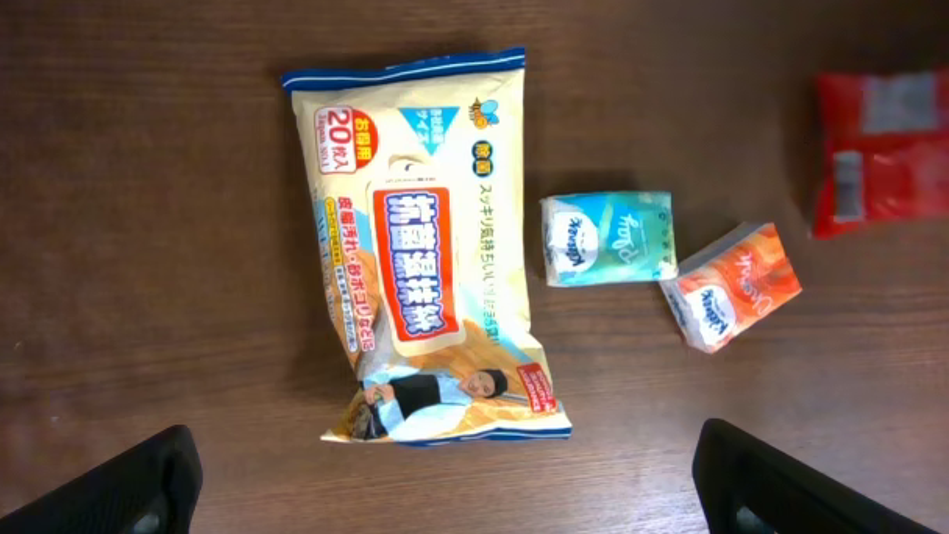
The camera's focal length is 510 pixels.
If the yellow wipes pack at column 409, row 128 shifted slightly right in the frame, would the horizontal distance between the yellow wipes pack at column 409, row 128 and the green packet at column 607, row 227 shrink?
yes

To guide a person at the camera from the green packet at column 607, row 227 to the yellow wipes pack at column 409, row 128, do I say go right or left?
left

With 12 o'clock as straight ahead, which is closer to the direction of the bag at column 884, row 113 for a viewer in front of the camera looking back at it: 9 o'clock or 3 o'clock?
9 o'clock

